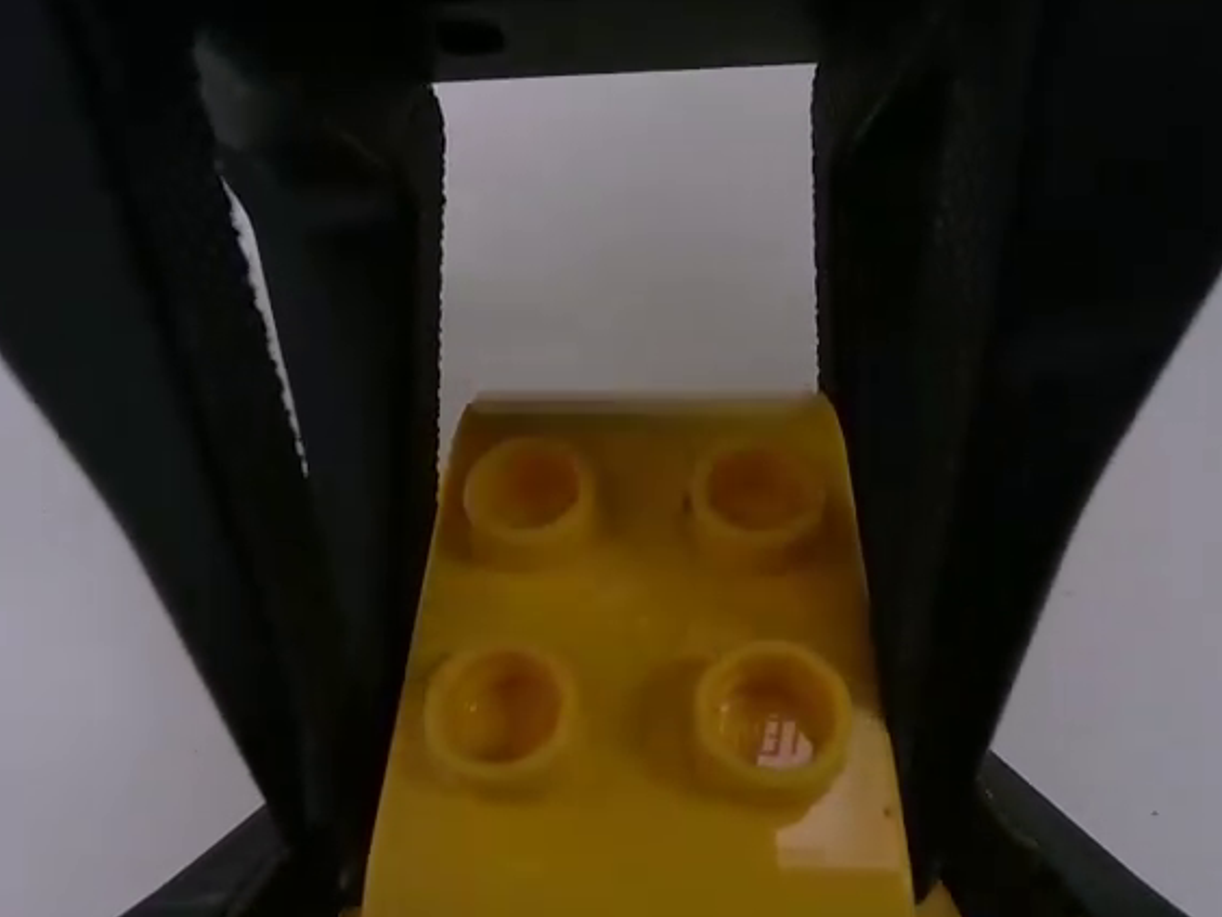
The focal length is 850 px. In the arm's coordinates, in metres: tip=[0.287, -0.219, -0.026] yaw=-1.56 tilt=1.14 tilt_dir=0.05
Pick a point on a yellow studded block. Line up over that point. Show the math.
Yellow studded block: at (635, 692)
Spot straight below the gripper: (636, 788)
Gap right in the picture ≈ 0.004 m
Gap up in the picture ≈ -0.007 m, ignoring height (the point only appears above the landing spot because of the viewpoint)
Picture right, in the arm's axes = (cos(yaw), sin(yaw)) = (cos(-1.56), sin(-1.56)) = (0.011, -1.000)
Picture up, in the arm's axes = (-sin(yaw), cos(yaw)) = (1.000, 0.011)
Move = gap right × picture right + gap up × picture up = 0.004 × (0.011, -1.000) + (-0.007) × (1.000, 0.011) = (-0.007, -0.004) m
New position = tip + move = (0.287, -0.219) + (-0.007, -0.004) = (0.280, -0.223) m
Length of the move = √((-0.007)² + (-0.004)²) = 0.008 m
Lined up before moving (within 0.02 m)? 0.008 < 0.02, so yes
